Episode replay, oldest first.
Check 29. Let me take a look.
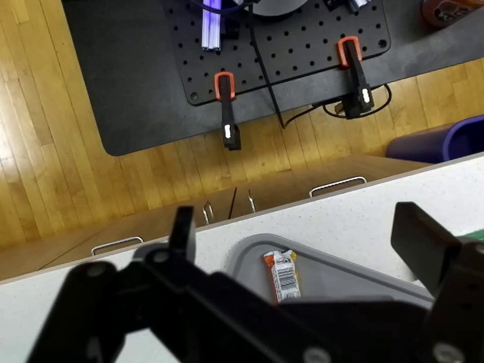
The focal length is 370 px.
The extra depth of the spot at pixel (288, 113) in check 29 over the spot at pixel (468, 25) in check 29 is 87.3 centimeters.
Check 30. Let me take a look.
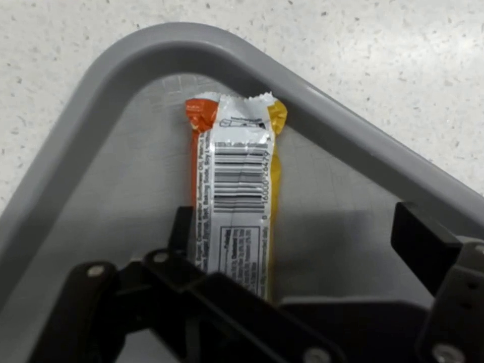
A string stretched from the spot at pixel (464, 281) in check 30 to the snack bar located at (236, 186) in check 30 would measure 9.4 centimeters.
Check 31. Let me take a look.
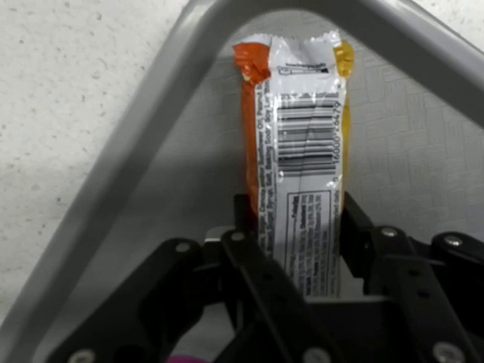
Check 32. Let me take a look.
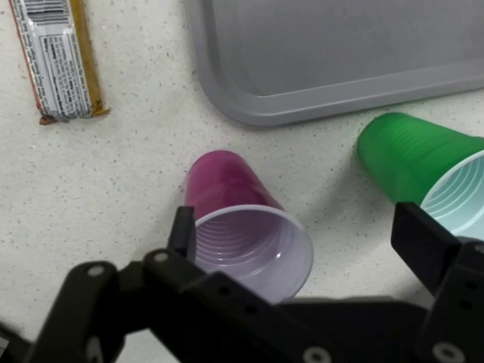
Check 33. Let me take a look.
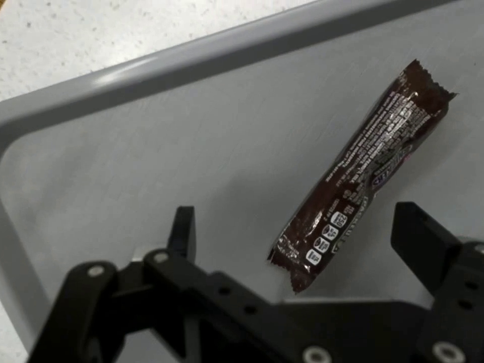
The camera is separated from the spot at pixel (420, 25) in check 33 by 20.3 centimeters.
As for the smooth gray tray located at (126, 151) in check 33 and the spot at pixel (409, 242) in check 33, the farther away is the smooth gray tray located at (126, 151) in check 33.
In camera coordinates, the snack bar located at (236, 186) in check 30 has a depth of 16.5 centimeters.
